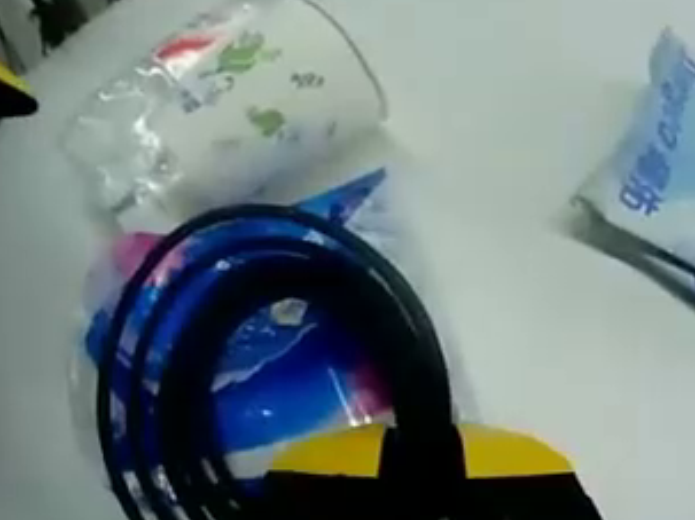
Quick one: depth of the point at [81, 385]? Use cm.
approximately 18.3 centimeters
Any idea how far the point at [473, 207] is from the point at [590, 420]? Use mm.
approximately 91 millimeters
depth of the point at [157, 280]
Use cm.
approximately 16.8 centimeters
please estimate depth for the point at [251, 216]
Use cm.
approximately 16.3 centimeters
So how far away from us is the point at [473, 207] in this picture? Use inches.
approximately 7.1 inches
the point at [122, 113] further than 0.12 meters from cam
yep
